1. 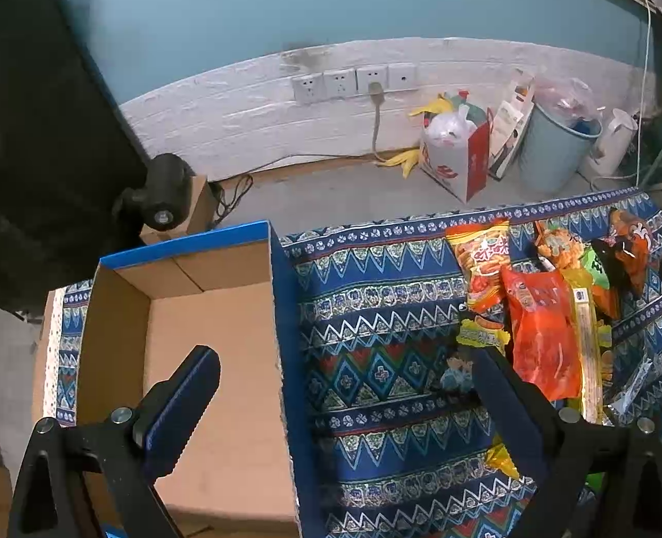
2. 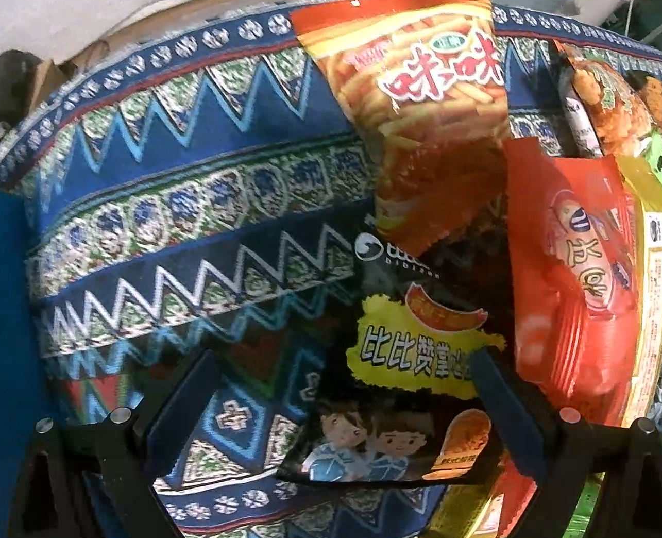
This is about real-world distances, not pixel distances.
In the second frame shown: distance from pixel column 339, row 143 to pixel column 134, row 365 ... 0.13 m
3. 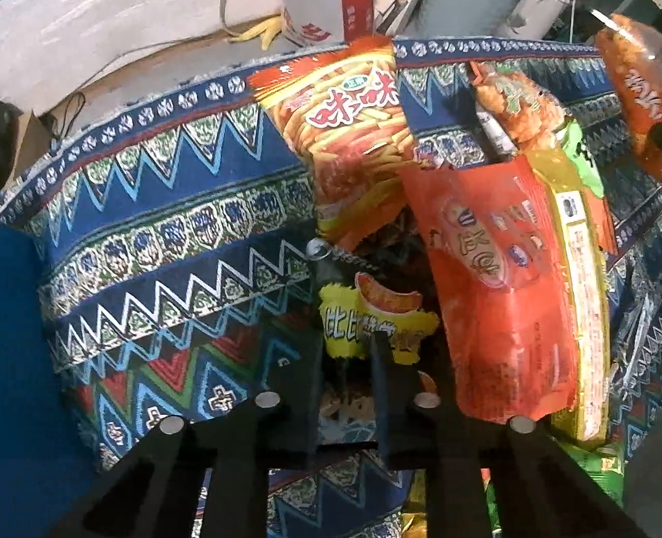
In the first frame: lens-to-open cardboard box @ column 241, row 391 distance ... 0.33 m
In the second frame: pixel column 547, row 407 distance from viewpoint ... 0.07 m
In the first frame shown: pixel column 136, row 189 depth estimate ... 0.78 m
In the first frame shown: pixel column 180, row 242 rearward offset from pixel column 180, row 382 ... 0.22 m
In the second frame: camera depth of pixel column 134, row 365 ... 0.11 m
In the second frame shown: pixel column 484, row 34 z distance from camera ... 0.08 m
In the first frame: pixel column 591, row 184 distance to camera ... 0.84 m
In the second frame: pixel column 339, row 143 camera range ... 0.13 m
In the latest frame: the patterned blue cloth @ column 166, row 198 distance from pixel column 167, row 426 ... 0.13 m
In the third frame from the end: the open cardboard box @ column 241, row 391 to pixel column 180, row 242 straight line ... 0.18 m
